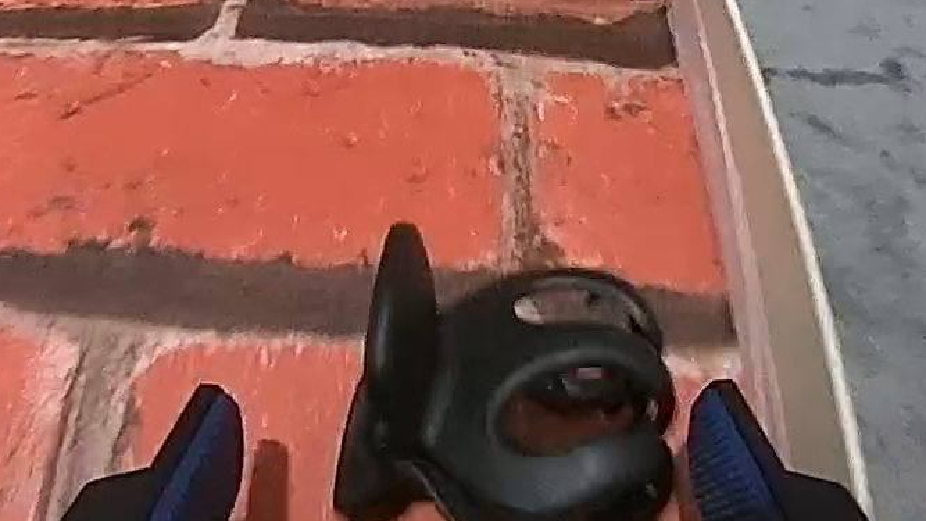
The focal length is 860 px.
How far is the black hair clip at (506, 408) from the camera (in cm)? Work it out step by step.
Physical size ~ 4.1 cm
Endpoints: (363, 373), (666, 448)
Size in pixels = sqrt((666 - 363)**2 + (448 - 373)**2) = 312 px
Distance = focal length * physical size / size in pixels = 860 * 4.1 / 312 = 11.3 cm
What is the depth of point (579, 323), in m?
0.121
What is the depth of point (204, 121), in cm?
19.1
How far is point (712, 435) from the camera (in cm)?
10.9
